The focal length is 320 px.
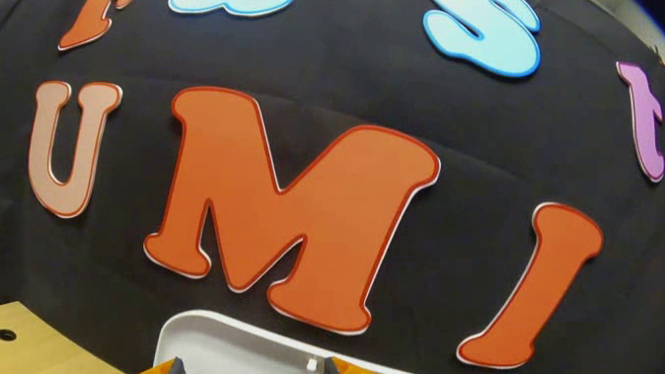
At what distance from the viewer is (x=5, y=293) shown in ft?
1.464

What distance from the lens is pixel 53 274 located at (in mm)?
450

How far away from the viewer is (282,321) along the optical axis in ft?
1.258

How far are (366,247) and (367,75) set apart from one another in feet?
0.748

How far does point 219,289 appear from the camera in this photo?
39.0 cm

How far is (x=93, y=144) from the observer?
40.4 centimetres

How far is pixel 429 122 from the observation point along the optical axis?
1.160ft

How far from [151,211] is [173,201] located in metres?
0.049

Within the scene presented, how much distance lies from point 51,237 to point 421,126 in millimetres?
693

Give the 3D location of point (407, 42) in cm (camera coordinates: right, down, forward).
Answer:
(10.6, -20.5, 35.4)

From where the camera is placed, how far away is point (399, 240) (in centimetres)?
36.6

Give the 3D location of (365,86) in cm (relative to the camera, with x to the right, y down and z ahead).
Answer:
(4.4, -13.5, 35.8)

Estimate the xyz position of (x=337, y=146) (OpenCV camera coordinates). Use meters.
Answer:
(0.007, -0.052, 0.355)

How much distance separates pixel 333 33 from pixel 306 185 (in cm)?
22.4

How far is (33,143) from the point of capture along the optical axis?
0.437 metres

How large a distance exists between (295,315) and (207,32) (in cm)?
46.0

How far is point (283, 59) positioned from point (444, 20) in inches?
8.97

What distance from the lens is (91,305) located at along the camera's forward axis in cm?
43.9
